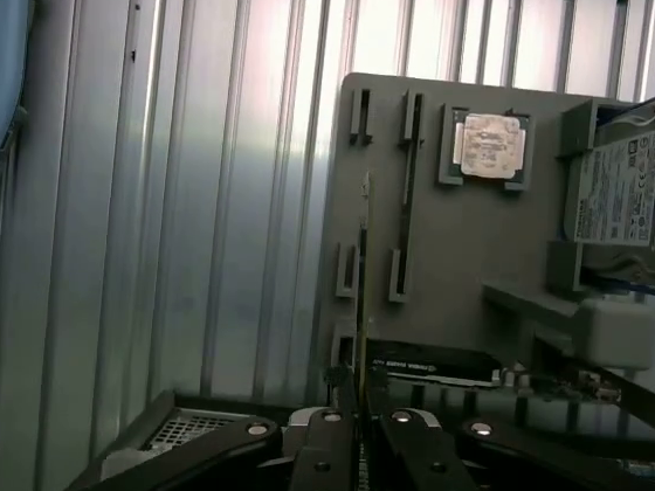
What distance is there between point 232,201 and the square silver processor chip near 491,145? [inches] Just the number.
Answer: 7.5
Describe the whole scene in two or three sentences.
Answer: A dark gripper reaches in from the bottom of the view, holding a thin board seen edge-on. Behind it is a gray panel with holders for computer parts, including a silver processor near the top and a drive with a white label on the right. A ribbed metal wall fills the background.
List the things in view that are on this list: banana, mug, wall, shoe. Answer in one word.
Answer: Wall
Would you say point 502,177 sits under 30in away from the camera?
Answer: yes
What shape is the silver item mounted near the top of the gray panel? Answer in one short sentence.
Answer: It is roughly square.
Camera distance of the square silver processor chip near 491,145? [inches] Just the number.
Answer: 12.5
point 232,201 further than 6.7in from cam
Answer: yes
